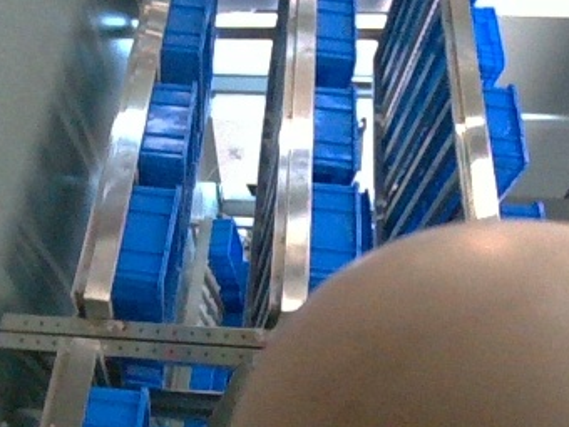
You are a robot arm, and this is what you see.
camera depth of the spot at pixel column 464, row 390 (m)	0.073
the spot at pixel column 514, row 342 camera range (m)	0.075
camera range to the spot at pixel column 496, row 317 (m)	0.077
